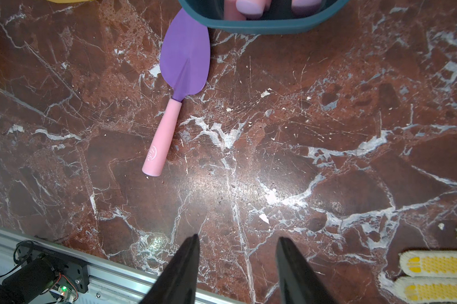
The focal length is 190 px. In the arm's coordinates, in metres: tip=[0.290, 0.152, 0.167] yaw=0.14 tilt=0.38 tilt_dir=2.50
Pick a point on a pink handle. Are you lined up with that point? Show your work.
Pink handle: at (162, 138)
Where the gripper would land: (271, 154)
Error right in the image ≈ -0.142 m
Error up in the image ≈ 0.016 m
Image right, in the arm's axes = (cos(yaw), sin(yaw)) = (cos(0.14), sin(0.14)) = (0.990, 0.140)
Image up, in the arm's axes = (-sin(yaw), cos(yaw)) = (-0.140, 0.990)
Move = error right × image right + error up × image up = -0.142 × (0.990, 0.140) + 0.016 × (-0.140, 0.990) = (-0.143, -0.004) m
Target = tip + move = (0.290, 0.152) + (-0.143, -0.004) = (0.147, 0.148) m
Distance to move = √((-0.143)² + (-0.004)²) = 0.143 m
Lined up (within 0.02 m)? 0.143 ≥ 0.02, so no
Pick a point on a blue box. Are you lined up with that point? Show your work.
Blue box: at (265, 24)
Where the gripper would land: (271, 154)
Error right in the image ≈ -0.004 m
Error up in the image ≈ 0.124 m
Image right, in the arm's axes = (cos(yaw), sin(yaw)) = (cos(0.14), sin(0.14)) = (0.990, 0.140)
Image up, in the arm's axes = (-sin(yaw), cos(yaw)) = (-0.140, 0.990)
Move = error right × image right + error up × image up = -0.004 × (0.990, 0.140) + 0.124 × (-0.140, 0.990) = (-0.021, 0.122) m
Target = tip + move = (0.290, 0.152) + (-0.021, 0.122) = (0.269, 0.274) m
Distance to move = √((-0.021)² + 0.122²) = 0.124 m
Lined up (within 0.02 m)? 0.124 ≥ 0.02, so no
